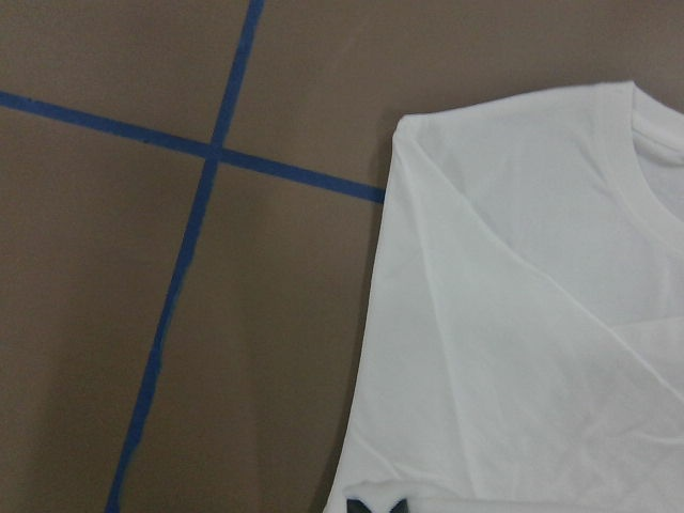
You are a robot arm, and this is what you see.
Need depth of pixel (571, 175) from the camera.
34.7 cm
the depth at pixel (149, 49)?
35.1 cm
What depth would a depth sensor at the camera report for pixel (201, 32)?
35.3 cm
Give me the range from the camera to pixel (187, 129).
34.5 cm
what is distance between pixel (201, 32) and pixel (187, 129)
7.2 cm
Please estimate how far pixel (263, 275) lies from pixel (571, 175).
22.4 cm
